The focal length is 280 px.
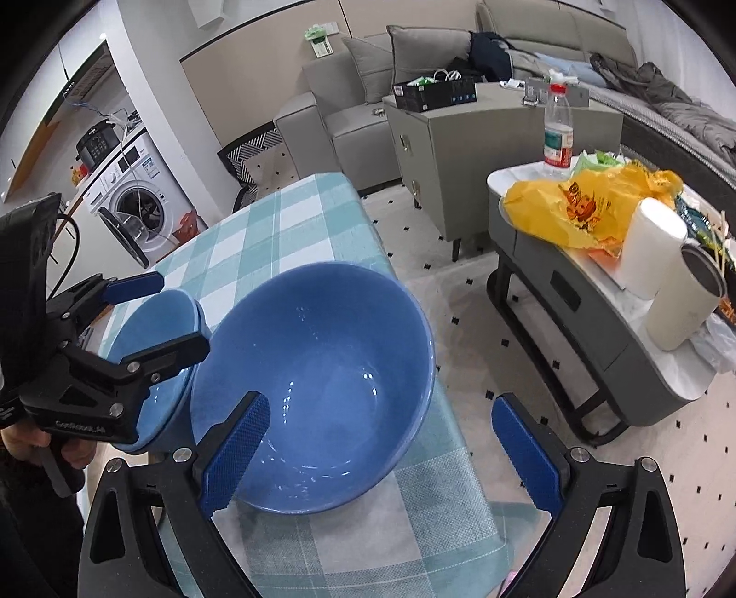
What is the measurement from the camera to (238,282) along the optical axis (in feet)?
1.216

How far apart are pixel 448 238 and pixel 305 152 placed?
28.78 inches

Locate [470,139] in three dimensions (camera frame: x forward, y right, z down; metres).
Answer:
(0.538, 0.208, -0.417)

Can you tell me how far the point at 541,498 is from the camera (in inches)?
2.46

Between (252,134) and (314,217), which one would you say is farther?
(252,134)

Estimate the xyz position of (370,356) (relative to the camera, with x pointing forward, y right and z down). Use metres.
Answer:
(0.213, -0.008, 0.029)

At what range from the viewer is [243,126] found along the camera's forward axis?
1373 millimetres

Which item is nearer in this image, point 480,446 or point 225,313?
point 225,313

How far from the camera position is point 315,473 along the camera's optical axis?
0.559 feet

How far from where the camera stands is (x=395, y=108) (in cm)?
66.4

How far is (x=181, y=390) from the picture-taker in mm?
163

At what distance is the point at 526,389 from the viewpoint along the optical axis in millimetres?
607

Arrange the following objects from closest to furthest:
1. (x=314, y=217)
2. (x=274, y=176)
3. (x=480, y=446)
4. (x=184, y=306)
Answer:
(x=184, y=306) → (x=314, y=217) → (x=480, y=446) → (x=274, y=176)

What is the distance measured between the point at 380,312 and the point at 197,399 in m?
0.146

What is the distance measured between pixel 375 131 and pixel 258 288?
1080 mm

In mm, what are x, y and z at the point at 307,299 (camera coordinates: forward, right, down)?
(218, -58, -15)

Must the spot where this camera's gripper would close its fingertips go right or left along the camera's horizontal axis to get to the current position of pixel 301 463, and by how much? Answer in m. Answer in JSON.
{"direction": "left", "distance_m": 0.058}

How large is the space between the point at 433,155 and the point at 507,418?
2.113 feet

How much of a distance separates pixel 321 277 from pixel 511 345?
24.26 inches

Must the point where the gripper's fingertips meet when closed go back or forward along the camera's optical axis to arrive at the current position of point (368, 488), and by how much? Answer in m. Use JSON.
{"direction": "back", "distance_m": 0.019}

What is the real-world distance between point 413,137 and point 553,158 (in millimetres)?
378

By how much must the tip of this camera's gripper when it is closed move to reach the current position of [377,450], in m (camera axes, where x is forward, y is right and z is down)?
(0.038, -0.003, 0.048)

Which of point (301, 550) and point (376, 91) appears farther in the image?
point (376, 91)

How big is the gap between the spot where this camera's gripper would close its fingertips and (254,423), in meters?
0.060

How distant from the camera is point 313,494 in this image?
0.450 feet

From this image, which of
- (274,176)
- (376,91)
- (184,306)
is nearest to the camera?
(184,306)

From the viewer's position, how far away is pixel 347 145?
101.9cm
